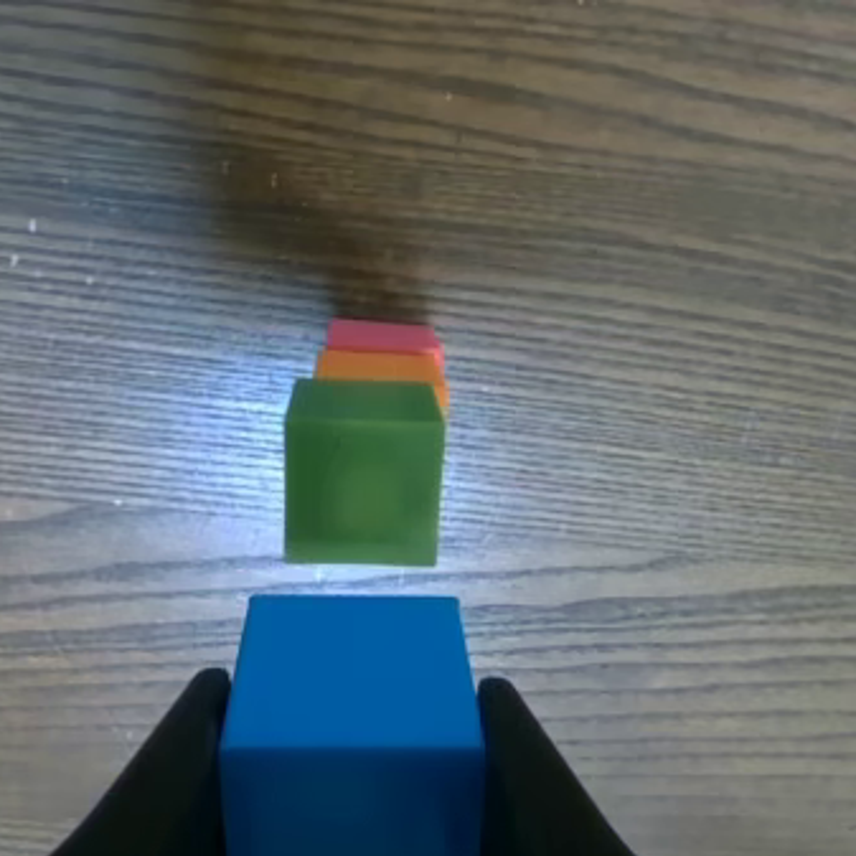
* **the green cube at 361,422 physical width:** 28 mm
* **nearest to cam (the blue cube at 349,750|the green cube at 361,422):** the blue cube
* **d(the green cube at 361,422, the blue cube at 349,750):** 76 mm
